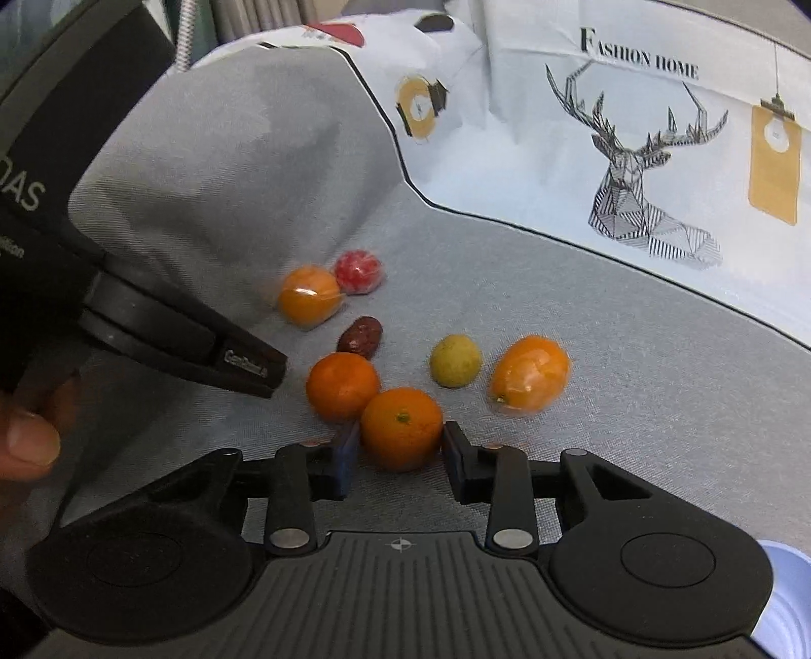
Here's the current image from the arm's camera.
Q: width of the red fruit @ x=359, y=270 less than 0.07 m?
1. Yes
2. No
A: 1
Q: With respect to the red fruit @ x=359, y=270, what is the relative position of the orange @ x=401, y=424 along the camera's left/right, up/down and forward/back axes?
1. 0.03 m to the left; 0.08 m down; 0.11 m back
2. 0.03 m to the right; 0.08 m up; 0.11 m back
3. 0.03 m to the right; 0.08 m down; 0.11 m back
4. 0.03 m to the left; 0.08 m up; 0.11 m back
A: 3
